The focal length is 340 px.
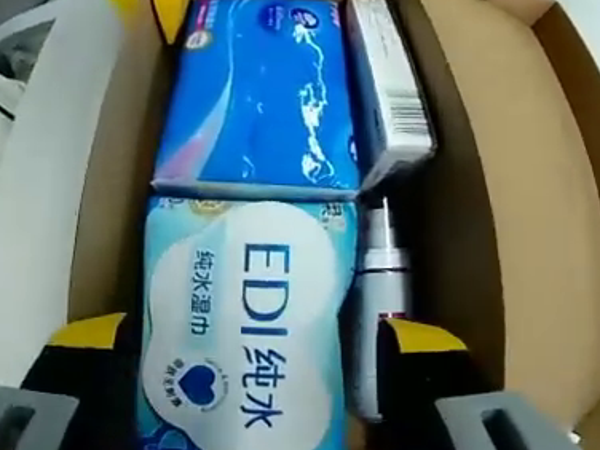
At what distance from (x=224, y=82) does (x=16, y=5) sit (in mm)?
1102

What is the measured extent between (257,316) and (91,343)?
61mm

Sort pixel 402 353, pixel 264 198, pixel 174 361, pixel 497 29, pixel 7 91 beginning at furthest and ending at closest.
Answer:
pixel 7 91, pixel 497 29, pixel 264 198, pixel 174 361, pixel 402 353

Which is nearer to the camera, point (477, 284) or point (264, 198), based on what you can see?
point (477, 284)

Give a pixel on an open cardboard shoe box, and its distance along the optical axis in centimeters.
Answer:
[505,165], 12.7 centimeters

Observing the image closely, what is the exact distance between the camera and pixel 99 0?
23.6 cm

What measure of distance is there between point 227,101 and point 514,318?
0.158m

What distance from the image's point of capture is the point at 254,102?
0.499 feet

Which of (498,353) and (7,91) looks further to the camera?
(7,91)

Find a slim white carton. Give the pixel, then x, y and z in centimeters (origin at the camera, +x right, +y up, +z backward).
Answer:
(390,93), at (4.7, 6.4, -15.5)

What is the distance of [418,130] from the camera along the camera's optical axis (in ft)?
0.492

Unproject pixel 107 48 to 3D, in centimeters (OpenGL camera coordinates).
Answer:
(-16.0, 14.6, -22.0)

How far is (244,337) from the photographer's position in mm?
119

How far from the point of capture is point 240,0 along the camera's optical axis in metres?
0.171

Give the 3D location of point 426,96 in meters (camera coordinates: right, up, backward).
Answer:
(0.068, 0.063, -0.158)

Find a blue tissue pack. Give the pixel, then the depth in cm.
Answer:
[265,93], 15.4 cm

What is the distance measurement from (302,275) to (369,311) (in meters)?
0.056

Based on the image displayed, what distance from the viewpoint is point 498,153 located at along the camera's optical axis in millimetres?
127

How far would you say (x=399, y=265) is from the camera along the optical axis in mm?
168

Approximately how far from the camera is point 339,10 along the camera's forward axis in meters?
0.188

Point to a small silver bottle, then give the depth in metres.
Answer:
(380, 276), 0.167 metres
